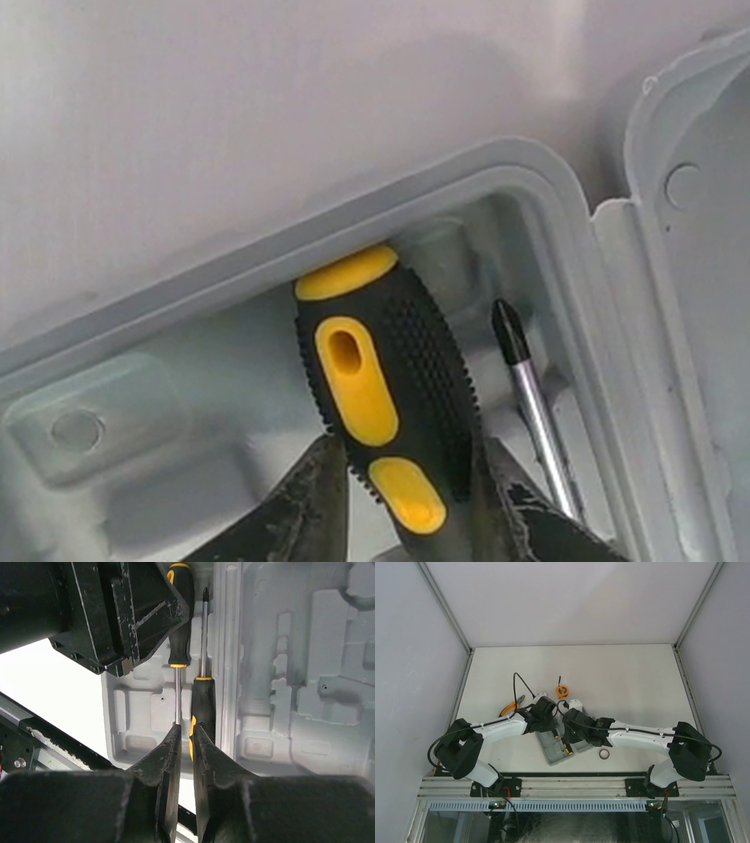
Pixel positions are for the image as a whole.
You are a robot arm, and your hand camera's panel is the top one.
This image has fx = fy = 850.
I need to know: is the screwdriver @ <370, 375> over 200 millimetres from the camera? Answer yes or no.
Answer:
no
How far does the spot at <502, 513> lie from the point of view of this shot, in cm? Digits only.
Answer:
10.4
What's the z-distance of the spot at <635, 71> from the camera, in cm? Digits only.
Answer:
16.0
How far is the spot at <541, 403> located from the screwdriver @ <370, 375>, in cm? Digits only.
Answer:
3.7
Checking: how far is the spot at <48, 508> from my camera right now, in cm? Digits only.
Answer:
15.4
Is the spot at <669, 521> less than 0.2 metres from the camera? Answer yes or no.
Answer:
yes
